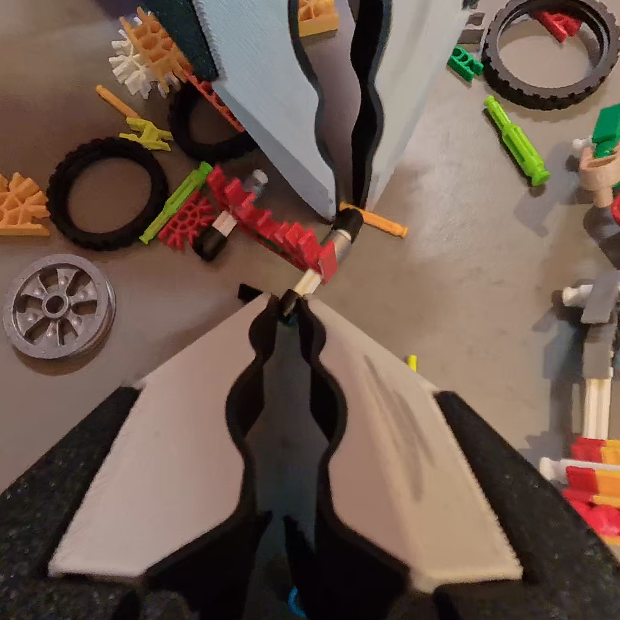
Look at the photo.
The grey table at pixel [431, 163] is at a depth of 17.8 cm.
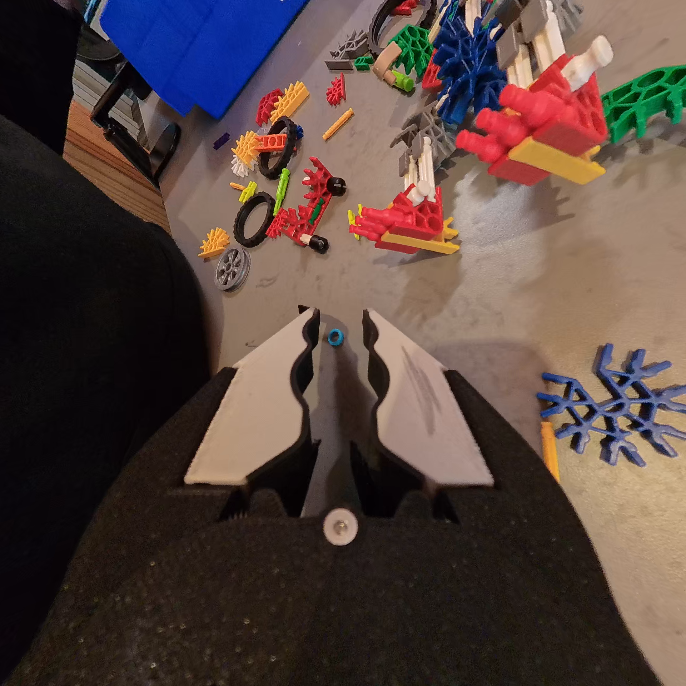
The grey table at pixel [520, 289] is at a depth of 11.8 cm.
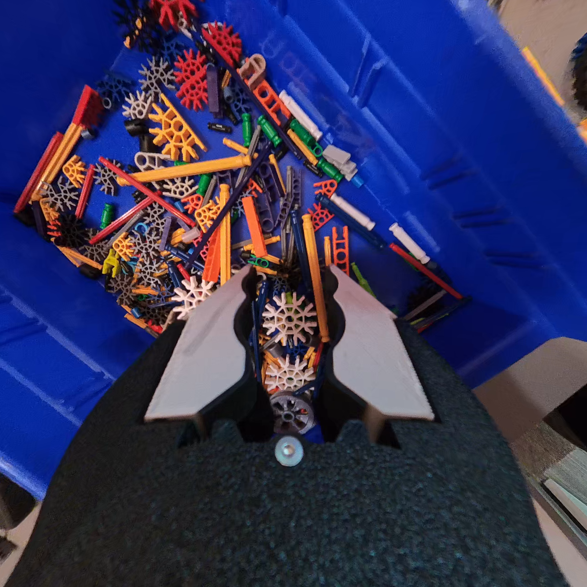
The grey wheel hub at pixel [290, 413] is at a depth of 18.4 cm.
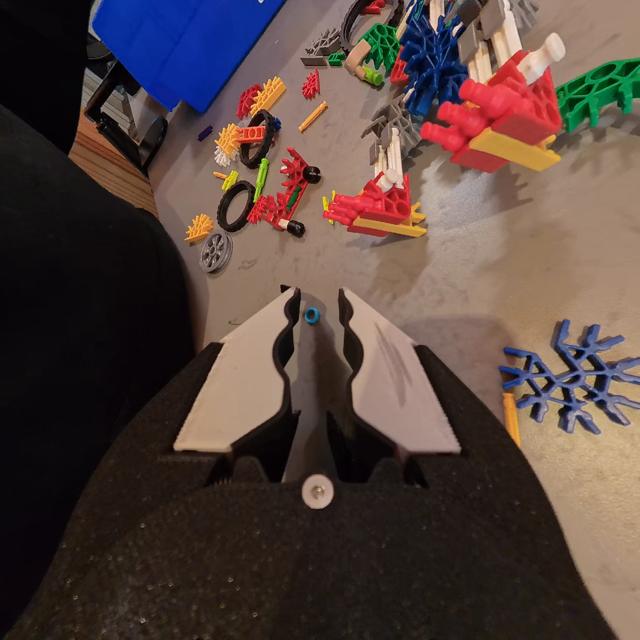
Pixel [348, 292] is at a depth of 13.0 cm.
